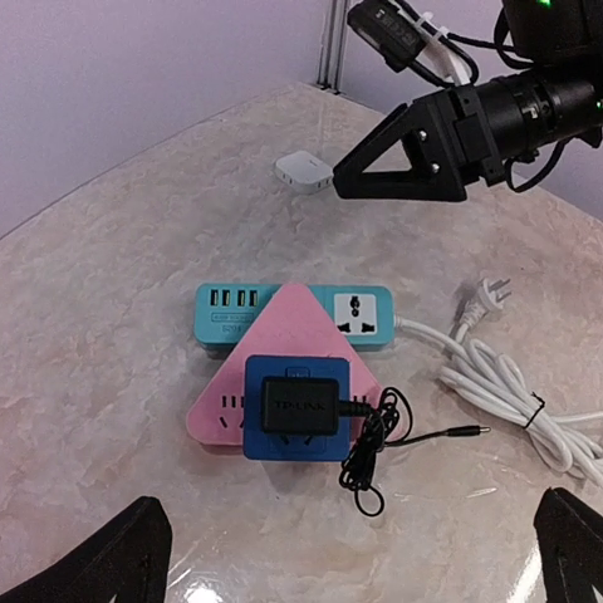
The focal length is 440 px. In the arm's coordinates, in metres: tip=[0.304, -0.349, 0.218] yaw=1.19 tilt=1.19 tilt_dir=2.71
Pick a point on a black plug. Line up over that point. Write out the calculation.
Black plug: at (300, 405)
Where the gripper would land: (313, 590)
Gap right in the picture ≈ -0.013 m
Gap up in the picture ≈ 0.069 m
Picture right, in the arm's axes = (cos(yaw), sin(yaw)) = (cos(1.19), sin(1.19)) = (0.372, 0.928)
Picture up, in the arm's axes = (-sin(yaw), cos(yaw)) = (-0.928, 0.372)
Move = gap right × picture right + gap up × picture up = -0.013 × (0.372, 0.928) + 0.069 × (-0.928, 0.372) = (-0.069, 0.014) m
New position = tip + move = (0.304, -0.349) + (-0.069, 0.014) = (0.235, -0.335) m
Length of the move = √((-0.069)² + 0.014²) = 0.070 m
Lined up already (within 0.02 m)? 0.070 ≥ 0.02, so no
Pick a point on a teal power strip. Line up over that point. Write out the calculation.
Teal power strip: at (225, 308)
Where the gripper would land: (313, 590)
Gap right in the picture ≈ -0.076 m
Gap up in the picture ≈ 0.198 m
Picture right, in the arm's axes = (cos(yaw), sin(yaw)) = (cos(1.19), sin(1.19)) = (0.372, 0.928)
Picture up, in the arm's axes = (-sin(yaw), cos(yaw)) = (-0.928, 0.372)
Move = gap right × picture right + gap up × picture up = -0.076 × (0.372, 0.928) + 0.198 × (-0.928, 0.372) = (-0.212, 0.003) m
New position = tip + move = (0.304, -0.349) + (-0.212, 0.003) = (0.092, -0.346) m
Length of the move = √((-0.212)² + 0.003²) = 0.212 m
Lined up already (within 0.02 m)? 0.212 ≥ 0.02, so no
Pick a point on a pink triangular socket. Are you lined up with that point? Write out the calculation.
Pink triangular socket: at (288, 324)
Where the gripper would land: (313, 590)
Gap right in the picture ≈ -0.025 m
Gap up in the picture ≈ 0.170 m
Picture right, in the arm's axes = (cos(yaw), sin(yaw)) = (cos(1.19), sin(1.19)) = (0.372, 0.928)
Picture up, in the arm's axes = (-sin(yaw), cos(yaw)) = (-0.928, 0.372)
Move = gap right × picture right + gap up × picture up = -0.025 × (0.372, 0.928) + 0.170 × (-0.928, 0.372) = (-0.167, 0.040) m
New position = tip + move = (0.304, -0.349) + (-0.167, 0.040) = (0.137, -0.309) m
Length of the move = √((-0.167)² + 0.040²) = 0.172 m
Lined up (within 0.02 m)? 0.172 ≥ 0.02, so no
